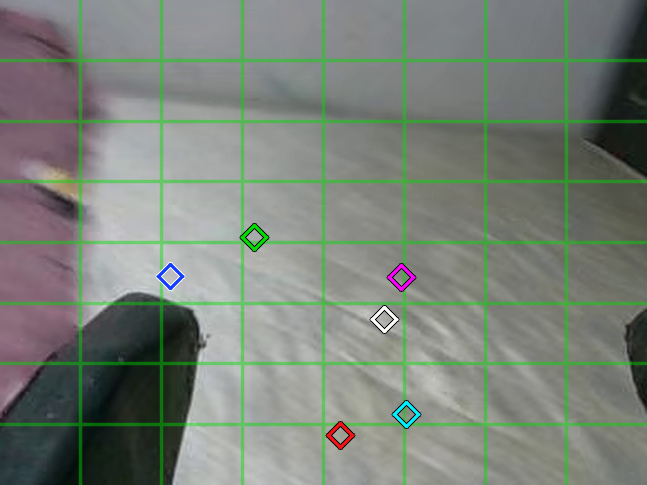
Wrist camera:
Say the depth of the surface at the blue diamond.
844 millimetres
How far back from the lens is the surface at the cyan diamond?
691 millimetres
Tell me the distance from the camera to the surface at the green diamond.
960 millimetres
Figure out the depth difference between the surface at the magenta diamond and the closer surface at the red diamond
287 millimetres
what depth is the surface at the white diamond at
837 millimetres
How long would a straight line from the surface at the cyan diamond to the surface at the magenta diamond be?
275 millimetres
